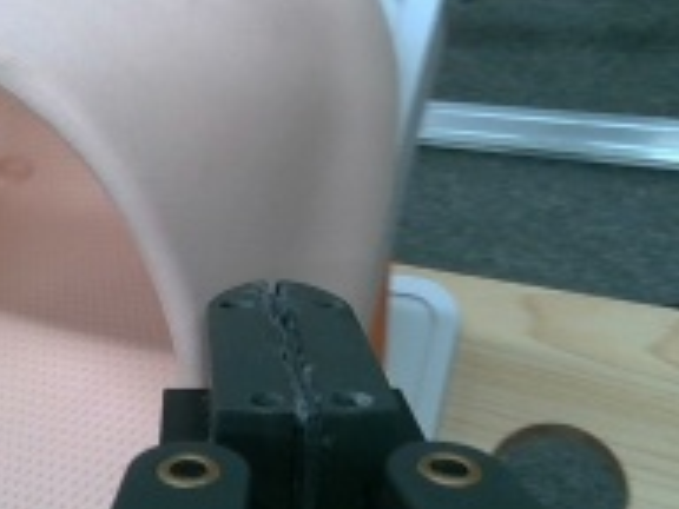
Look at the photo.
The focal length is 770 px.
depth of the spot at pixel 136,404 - 16 cm.
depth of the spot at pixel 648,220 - 114 cm.
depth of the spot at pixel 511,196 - 119 cm.
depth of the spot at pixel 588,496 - 30 cm.
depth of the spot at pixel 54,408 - 16 cm.
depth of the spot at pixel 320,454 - 8 cm.
